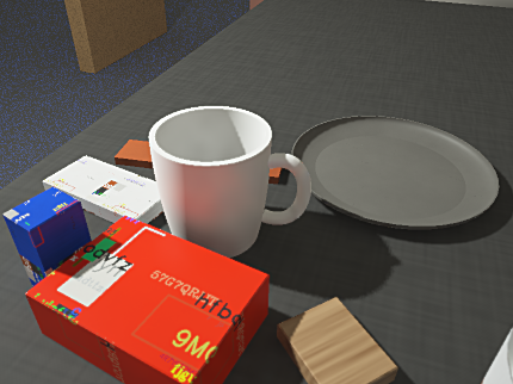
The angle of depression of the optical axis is 36 degrees.
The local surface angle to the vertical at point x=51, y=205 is 90 degrees.
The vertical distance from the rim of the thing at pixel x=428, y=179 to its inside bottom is 12 millimeters.
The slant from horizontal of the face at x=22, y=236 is 90 degrees.
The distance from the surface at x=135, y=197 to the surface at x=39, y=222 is 108 millimeters.
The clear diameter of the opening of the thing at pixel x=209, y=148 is 74 millimeters.
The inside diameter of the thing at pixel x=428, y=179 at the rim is 182 millimeters.
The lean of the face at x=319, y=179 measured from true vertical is 83 degrees.
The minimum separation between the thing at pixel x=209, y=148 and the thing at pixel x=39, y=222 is 50 millimeters.
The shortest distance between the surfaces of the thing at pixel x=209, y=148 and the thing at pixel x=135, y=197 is 14 millimeters.
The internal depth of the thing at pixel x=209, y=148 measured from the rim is 83 millimeters.
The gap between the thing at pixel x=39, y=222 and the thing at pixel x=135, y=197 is 43 millimeters.
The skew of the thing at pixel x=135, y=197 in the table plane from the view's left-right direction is 29 degrees.
